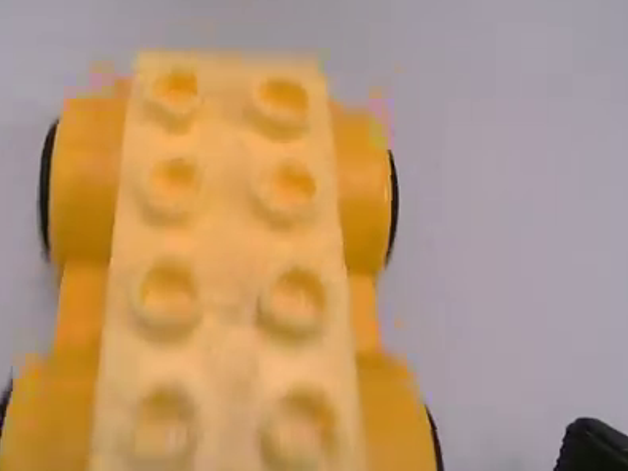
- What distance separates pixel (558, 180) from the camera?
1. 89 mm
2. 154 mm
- 2
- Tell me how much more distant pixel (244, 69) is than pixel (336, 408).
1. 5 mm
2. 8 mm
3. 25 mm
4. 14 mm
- 3
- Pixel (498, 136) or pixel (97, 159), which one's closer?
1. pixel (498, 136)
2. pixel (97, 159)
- 2
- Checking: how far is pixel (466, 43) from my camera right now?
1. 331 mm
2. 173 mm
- 2
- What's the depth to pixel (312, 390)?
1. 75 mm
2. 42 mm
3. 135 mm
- 1
